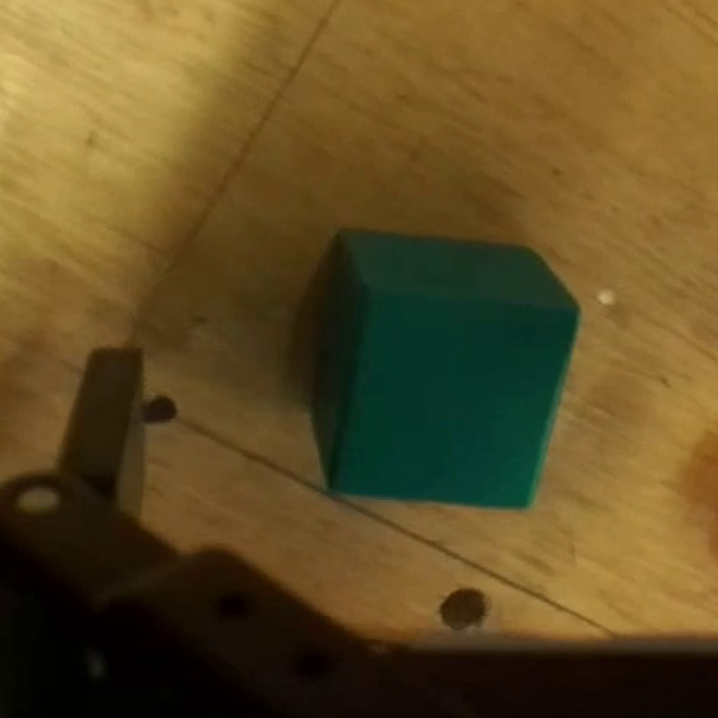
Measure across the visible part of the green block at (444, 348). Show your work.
True size: about 3.9 cm
Edges: (430, 502), (455, 239)
Apparent size = sqrt((455 - 430)^2 + (502 - 239)^2) = 264 px
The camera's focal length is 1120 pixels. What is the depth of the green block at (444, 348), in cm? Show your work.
Distance from the camera = focal length * true size / apparent size = 1120 * 3.9 / 264 = 16.5 cm
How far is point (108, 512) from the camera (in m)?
0.11
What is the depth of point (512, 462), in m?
0.16
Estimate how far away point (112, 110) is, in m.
0.17
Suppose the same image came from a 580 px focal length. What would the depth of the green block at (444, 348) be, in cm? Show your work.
Distance from the camera = focal length * true size / apparent size = 580 * 3.9 / 264 = 8.6 cm
